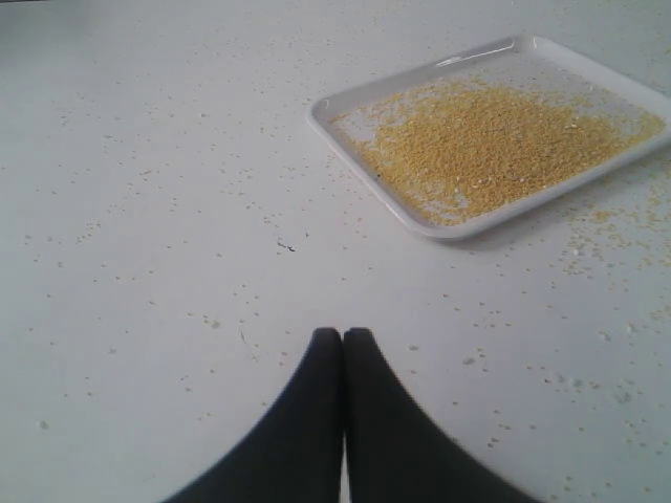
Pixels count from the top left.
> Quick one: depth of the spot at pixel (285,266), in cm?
Seen from the camera, the spot at pixel (285,266) lies at a depth of 31.8 cm.
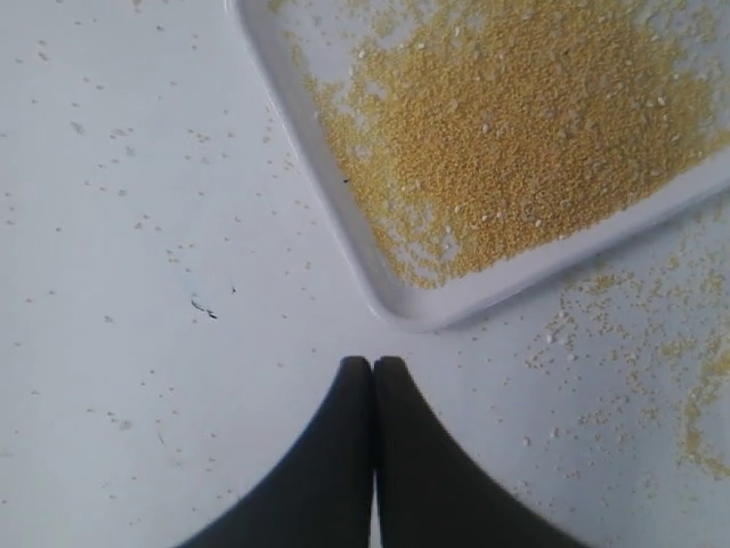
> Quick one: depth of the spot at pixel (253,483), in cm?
Seen from the camera, the spot at pixel (253,483) lies at a depth of 29.1 cm.
